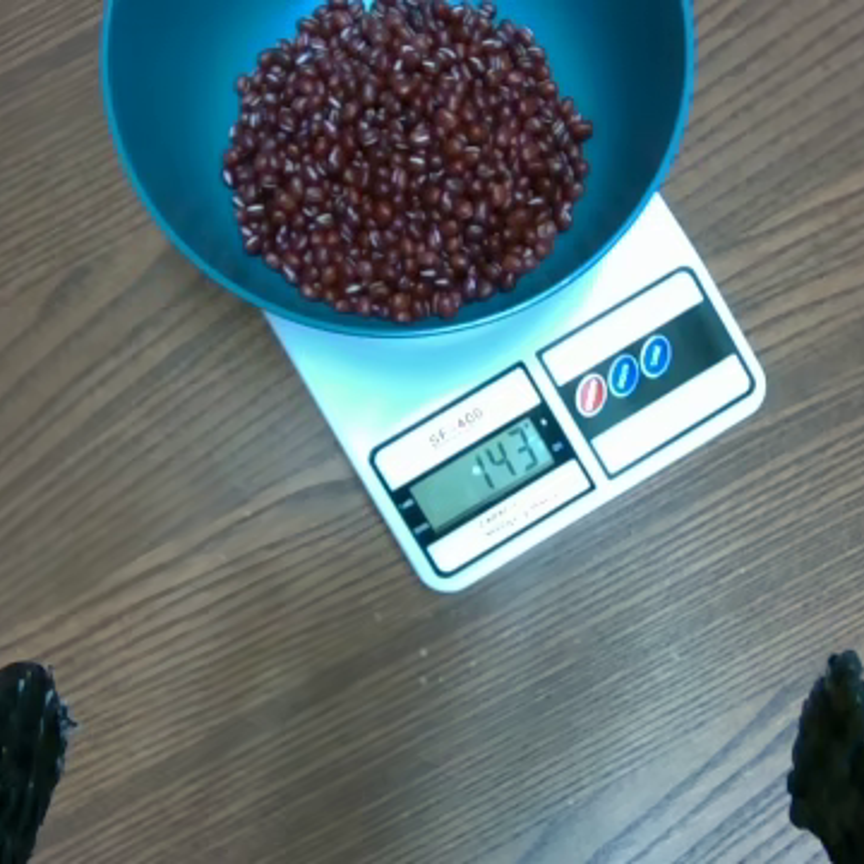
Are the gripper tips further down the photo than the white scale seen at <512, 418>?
Yep.
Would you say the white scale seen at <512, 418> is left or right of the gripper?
Right.
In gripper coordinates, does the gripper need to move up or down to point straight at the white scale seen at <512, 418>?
You'd move down.
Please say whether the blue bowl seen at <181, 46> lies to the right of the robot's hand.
Nope
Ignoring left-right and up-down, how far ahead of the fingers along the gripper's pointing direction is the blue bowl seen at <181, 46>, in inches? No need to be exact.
About 8 in along the axis.
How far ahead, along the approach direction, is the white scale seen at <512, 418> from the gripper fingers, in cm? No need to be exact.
19 cm more.
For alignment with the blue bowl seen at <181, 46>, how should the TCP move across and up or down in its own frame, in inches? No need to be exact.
It's 3 in left and 3 in up.
